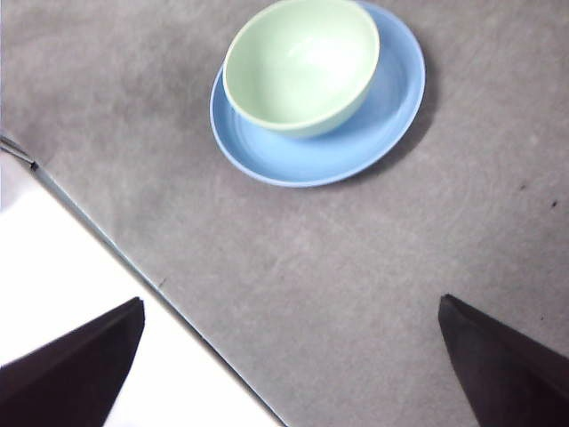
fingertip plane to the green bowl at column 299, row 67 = 31.9 cm
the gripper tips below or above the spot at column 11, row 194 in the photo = below
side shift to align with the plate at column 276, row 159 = left 1.5 cm
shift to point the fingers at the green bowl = right 0.7 cm / up 6.2 cm
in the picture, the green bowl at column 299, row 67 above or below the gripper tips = above
